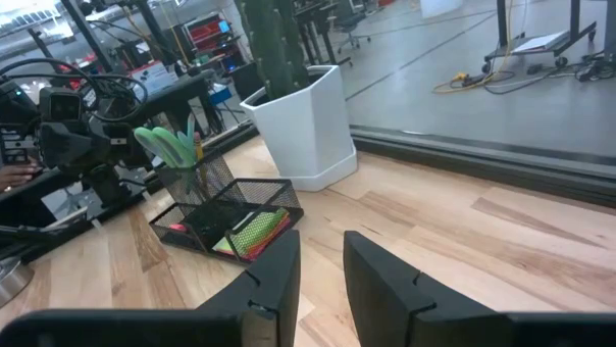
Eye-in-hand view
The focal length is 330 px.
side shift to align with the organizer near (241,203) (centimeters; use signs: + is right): -8.0
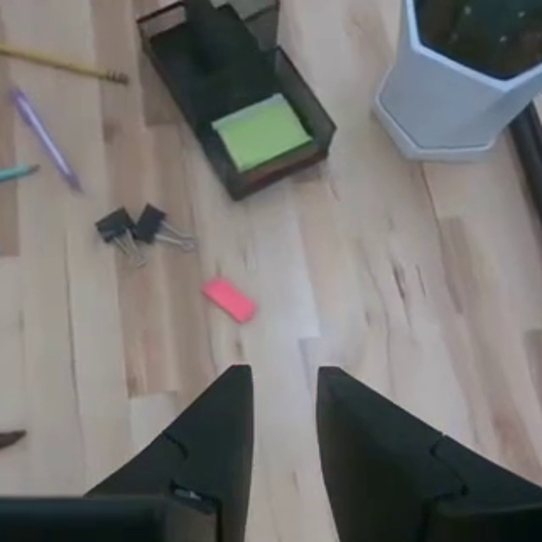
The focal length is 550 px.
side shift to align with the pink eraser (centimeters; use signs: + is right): -0.6
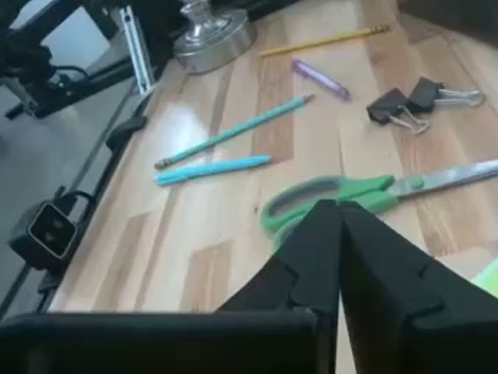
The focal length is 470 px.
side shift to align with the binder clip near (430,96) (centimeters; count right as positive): 10.3
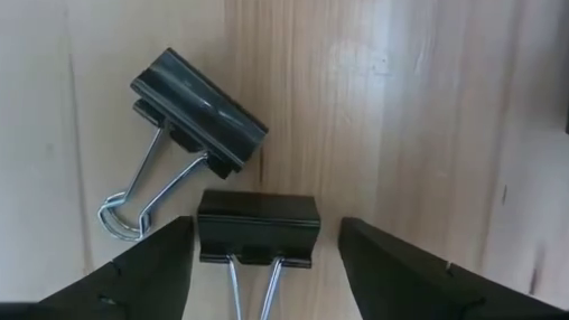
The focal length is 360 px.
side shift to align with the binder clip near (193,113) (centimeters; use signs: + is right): -2.0
